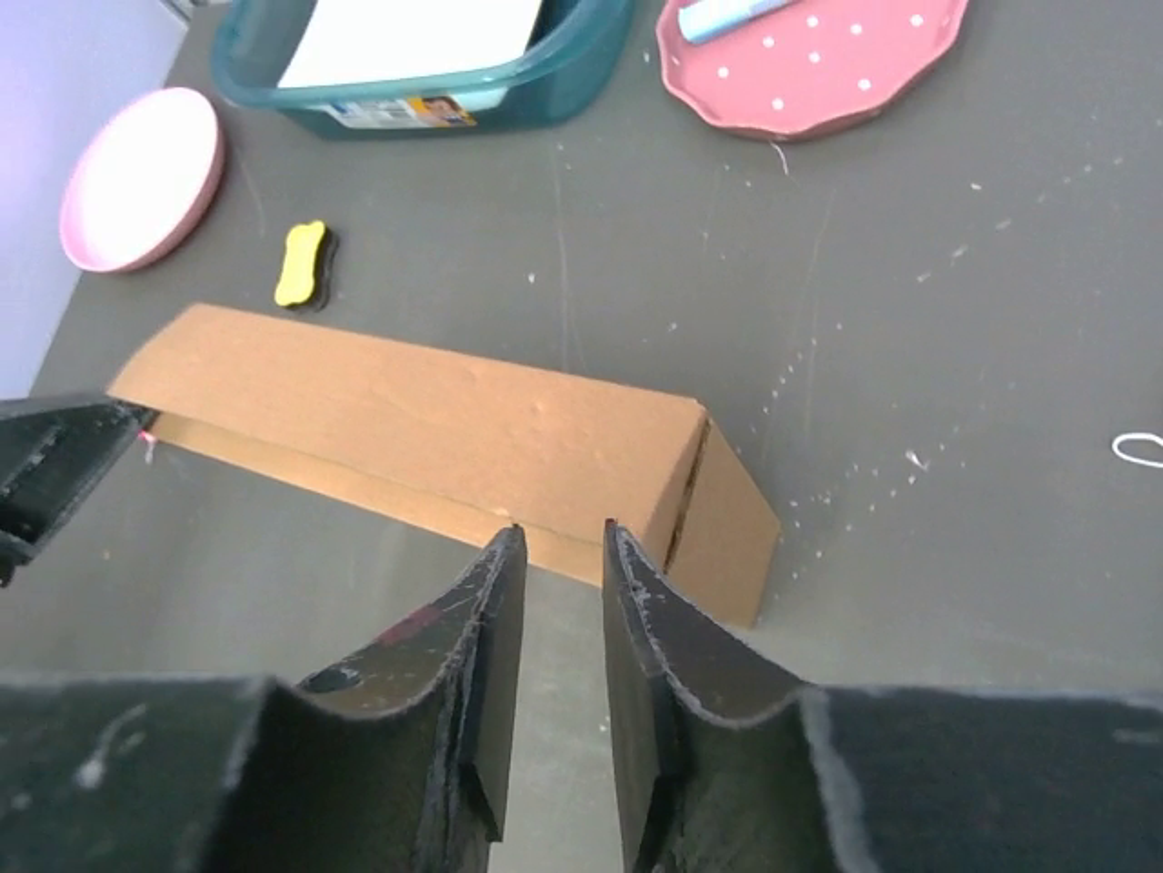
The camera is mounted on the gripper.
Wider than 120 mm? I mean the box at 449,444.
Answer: No
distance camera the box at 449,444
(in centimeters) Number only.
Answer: 24.5
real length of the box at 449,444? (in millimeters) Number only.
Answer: 313
